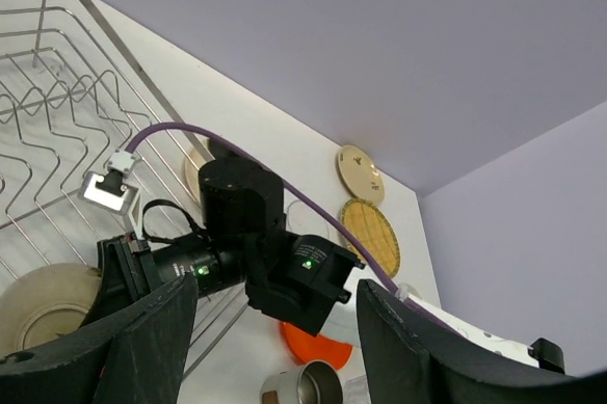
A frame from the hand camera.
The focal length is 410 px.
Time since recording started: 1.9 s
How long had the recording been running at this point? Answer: The recording had been running for 1.9 seconds.
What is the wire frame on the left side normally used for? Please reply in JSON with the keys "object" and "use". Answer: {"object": "dish rack", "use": "holding dishes while they dry"}
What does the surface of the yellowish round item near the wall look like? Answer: It has a mottled yellow-brown surface with a darker, patterned rim.
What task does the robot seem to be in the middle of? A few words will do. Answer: Probably handling or sorting dishes
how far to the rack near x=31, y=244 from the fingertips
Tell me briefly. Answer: The rack near x=31, y=244 is 0.376 metres away.
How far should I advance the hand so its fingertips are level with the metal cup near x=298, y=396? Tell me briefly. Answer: 0.075 metres or so.
